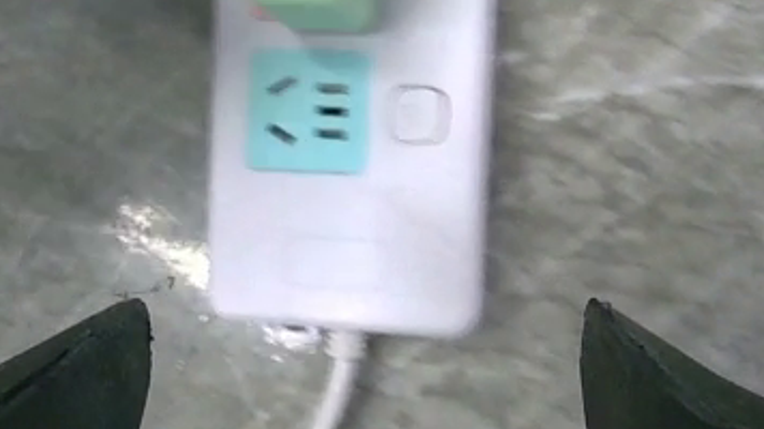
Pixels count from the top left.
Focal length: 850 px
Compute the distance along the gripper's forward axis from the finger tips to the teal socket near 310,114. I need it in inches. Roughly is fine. 4 inches.
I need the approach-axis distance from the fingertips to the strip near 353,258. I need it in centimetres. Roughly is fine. 6 centimetres.
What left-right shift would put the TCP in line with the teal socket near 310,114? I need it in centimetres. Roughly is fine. 2 centimetres left.
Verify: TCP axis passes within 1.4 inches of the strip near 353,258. No.
